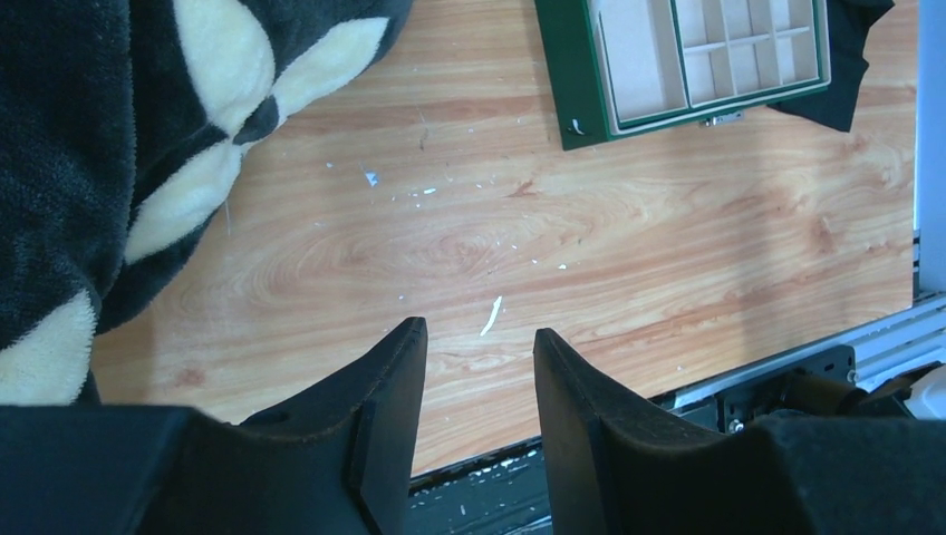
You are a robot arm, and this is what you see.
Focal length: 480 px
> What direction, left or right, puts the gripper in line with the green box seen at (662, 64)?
right
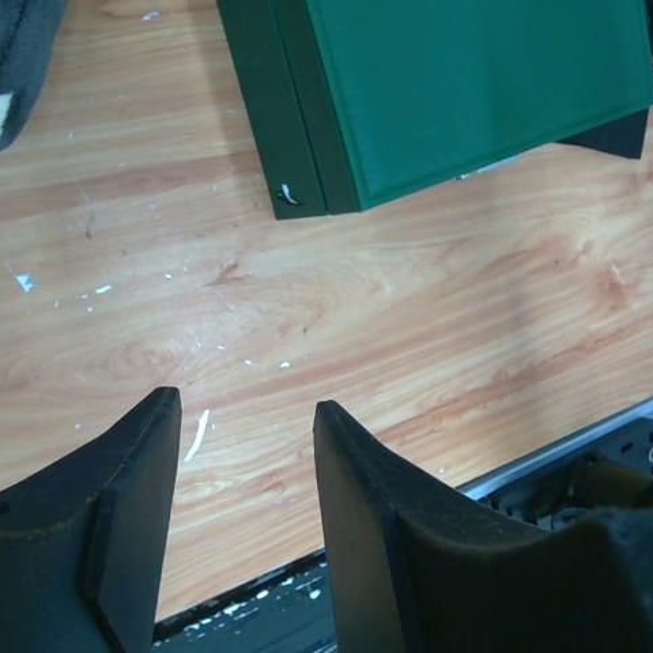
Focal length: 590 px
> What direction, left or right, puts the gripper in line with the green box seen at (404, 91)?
right
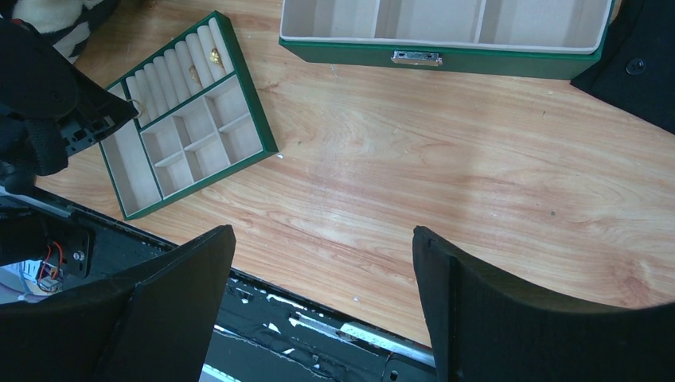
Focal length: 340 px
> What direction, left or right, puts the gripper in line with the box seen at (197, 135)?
left
